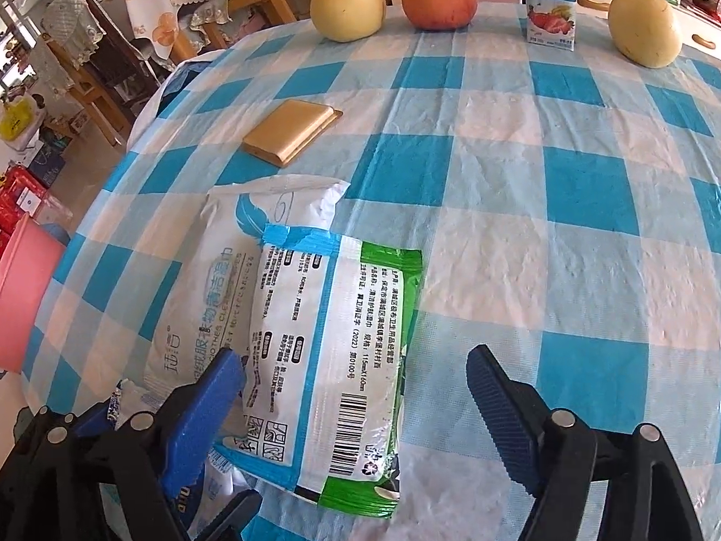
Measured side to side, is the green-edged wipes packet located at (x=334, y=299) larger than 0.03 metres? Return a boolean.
True
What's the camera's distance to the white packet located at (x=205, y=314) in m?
Approx. 0.149 metres.
